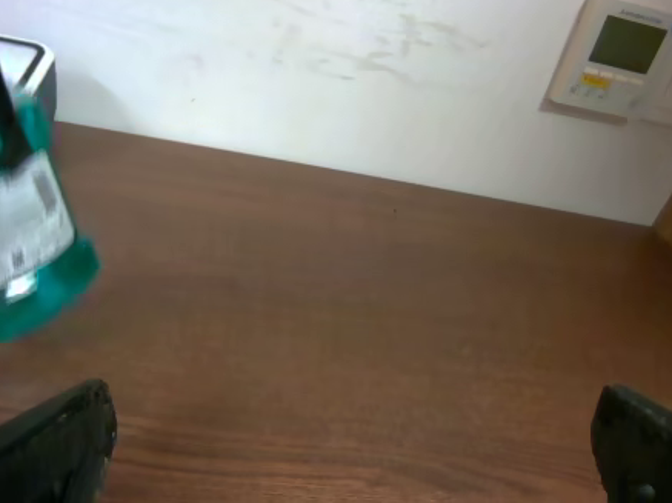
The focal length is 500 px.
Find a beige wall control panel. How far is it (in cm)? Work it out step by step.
Position in the image: (629, 54)
Opposite edges: (602, 111), (633, 5)
Size in pixels = sqrt((633 - 602)^2 + (111 - 5)^2) = 110 px
True size: about 12.6 cm
Depth = focal length * true size / size in pixels = 500 * 12.6 / 110 = 57.3 cm
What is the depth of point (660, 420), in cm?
7.6
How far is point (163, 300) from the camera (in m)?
0.358
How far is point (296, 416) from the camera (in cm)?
29.8
